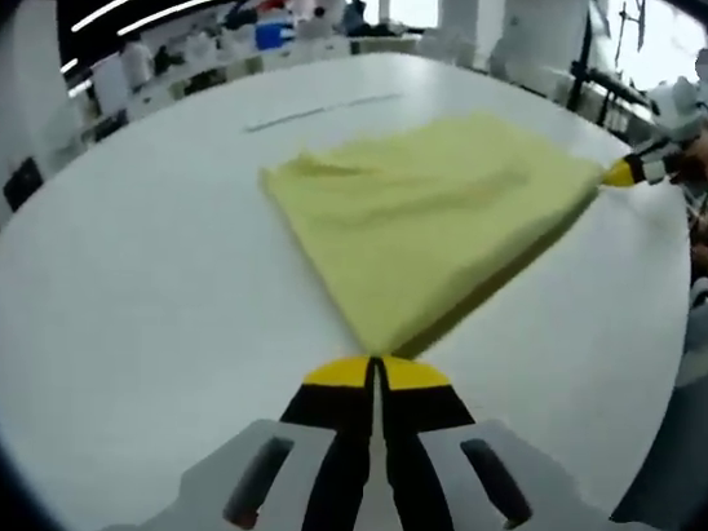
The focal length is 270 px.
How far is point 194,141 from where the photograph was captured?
365 millimetres

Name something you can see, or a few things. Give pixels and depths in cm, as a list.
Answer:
- yellow garment [434, 216]: 19.5 cm
- big white counter [144, 313]: 16.1 cm

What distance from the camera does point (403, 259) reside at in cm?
16.9

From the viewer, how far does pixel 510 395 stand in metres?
0.117

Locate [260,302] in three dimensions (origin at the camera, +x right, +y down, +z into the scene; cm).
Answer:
(-5.9, 2.4, 16.7)

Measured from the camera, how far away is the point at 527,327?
0.462 ft

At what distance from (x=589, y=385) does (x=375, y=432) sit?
13.1 cm

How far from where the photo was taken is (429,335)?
0.476 feet

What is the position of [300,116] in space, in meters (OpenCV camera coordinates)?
(-0.088, -0.229, 0.380)

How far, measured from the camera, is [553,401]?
0.109 metres

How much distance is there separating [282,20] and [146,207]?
19.699 ft

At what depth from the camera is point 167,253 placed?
7.85 inches

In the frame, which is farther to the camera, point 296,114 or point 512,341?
point 296,114

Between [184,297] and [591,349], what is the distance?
0.279 meters

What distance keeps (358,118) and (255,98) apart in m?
0.298

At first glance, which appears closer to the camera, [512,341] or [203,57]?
[512,341]

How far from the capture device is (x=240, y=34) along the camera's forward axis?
1462 millimetres
